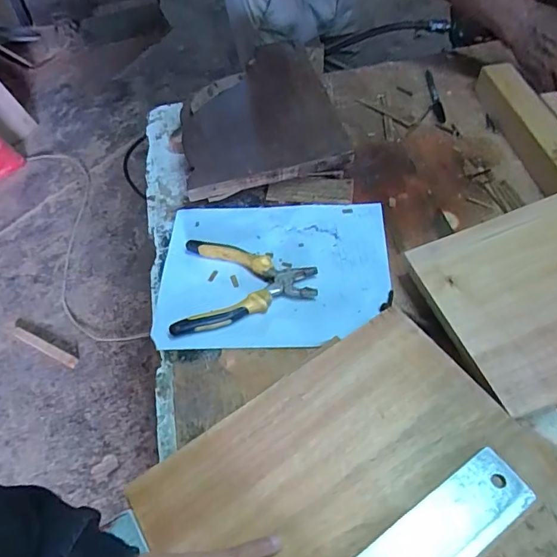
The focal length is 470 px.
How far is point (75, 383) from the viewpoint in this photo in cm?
136.4

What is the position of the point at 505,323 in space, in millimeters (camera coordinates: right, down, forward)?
(222, 44, 461)

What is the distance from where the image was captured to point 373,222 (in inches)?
24.20

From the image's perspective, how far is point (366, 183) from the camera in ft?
2.161

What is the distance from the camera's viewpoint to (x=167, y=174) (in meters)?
0.715

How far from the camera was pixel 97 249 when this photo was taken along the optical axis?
5.523ft

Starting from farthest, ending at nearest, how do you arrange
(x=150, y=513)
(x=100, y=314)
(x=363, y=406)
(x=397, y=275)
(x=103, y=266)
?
1. (x=103, y=266)
2. (x=100, y=314)
3. (x=397, y=275)
4. (x=363, y=406)
5. (x=150, y=513)

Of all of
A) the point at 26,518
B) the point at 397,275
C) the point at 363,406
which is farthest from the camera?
the point at 397,275

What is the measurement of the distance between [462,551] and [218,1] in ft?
9.315

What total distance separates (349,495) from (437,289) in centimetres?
23.2

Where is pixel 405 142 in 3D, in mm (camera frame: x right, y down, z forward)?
(193, -206, 714)

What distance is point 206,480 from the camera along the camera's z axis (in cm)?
39.2

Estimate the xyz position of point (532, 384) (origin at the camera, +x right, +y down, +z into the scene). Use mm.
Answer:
(228, 95, 422)

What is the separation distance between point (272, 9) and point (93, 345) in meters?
1.046

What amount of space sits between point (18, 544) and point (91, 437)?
1086 mm

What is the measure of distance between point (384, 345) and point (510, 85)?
51.5 cm

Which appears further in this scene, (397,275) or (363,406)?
(397,275)

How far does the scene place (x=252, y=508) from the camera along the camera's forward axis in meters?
0.378

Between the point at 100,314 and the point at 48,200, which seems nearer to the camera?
the point at 100,314

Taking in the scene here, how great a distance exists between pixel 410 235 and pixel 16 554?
1.637ft

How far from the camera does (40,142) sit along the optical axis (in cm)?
218.4

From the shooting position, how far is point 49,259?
164.5 centimetres

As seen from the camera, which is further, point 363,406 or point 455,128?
point 455,128
